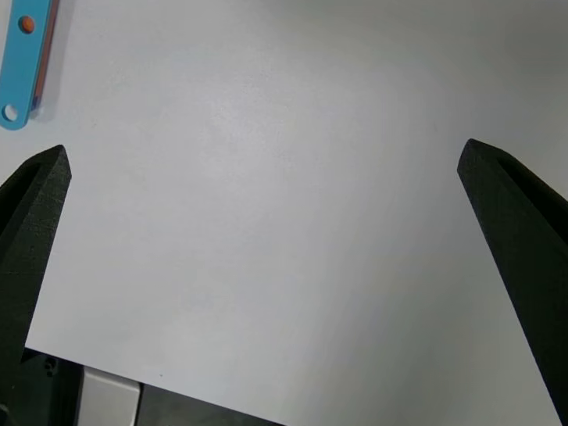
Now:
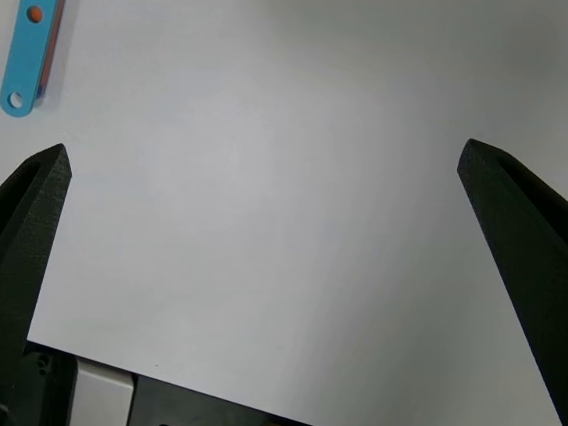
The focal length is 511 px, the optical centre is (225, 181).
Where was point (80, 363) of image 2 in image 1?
[84, 367]
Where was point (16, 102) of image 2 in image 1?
[10, 114]
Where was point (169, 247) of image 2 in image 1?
[171, 259]
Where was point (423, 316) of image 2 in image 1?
[431, 328]
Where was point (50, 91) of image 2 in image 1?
[45, 101]
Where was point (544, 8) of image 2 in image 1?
[563, 13]
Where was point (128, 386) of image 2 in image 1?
[134, 389]
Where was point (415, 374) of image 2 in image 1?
[423, 386]
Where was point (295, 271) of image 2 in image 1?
[300, 283]
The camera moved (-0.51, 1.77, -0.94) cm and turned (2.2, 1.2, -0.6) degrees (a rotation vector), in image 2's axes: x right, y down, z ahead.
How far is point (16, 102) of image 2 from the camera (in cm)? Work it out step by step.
Same point in image 1: (10, 114)
Lens distortion: small
Corrected for the turn = (10, 114) rotated by (-2.2, -1.2, 0.6) degrees = (-1, 131)
Parallax in y = 131 - 102 = 29 px
Pixels from centre = 131 - 181 = -50 px
Depth = (focal length * move down - pixels from centre * move ahead) / parallax = (511 * 1.77 - (-50) * (-0.94)) / 29 = (904.47 - 47) / 29 = 857.47 / 29 = 29.6 cm
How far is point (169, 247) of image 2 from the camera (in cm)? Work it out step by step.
Same point in image 1: (171, 259)
Lens distortion: small
Corrected for the turn = (171, 259) rotated by (-2.2, -1.2, 0.6) degrees = (159, 279)
Parallax in y = 279 - 247 = 32 px
Pixels from centre = 279 - 181 = 98 px
Depth = (focal length * move down - pixels from centre * move ahead) / parallax = (511 * 1.77 - 98 * (-0.94)) / 32 = (904.47 - (-92.12)) / 32 = 996.59 / 32 = 31.1 cm
